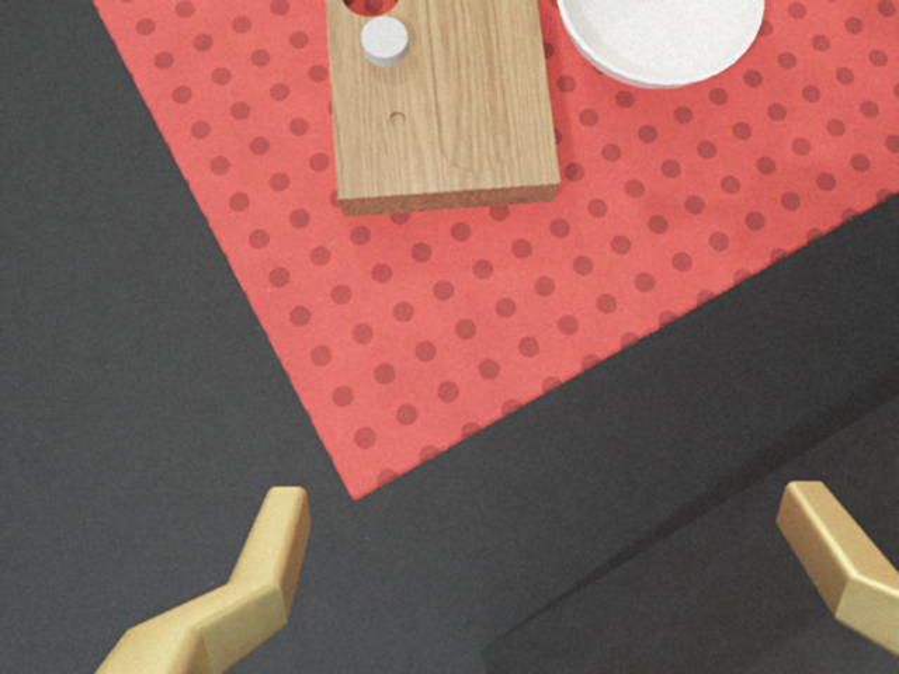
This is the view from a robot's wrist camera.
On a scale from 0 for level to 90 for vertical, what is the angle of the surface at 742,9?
62 deg
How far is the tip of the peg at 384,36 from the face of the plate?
0.4 in
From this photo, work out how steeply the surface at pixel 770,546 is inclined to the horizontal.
90 deg
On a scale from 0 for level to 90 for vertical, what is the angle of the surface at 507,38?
0 deg
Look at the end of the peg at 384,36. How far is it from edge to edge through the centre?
1.2 in
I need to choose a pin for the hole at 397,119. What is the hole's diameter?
0.4 in
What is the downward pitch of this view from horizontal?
78 deg
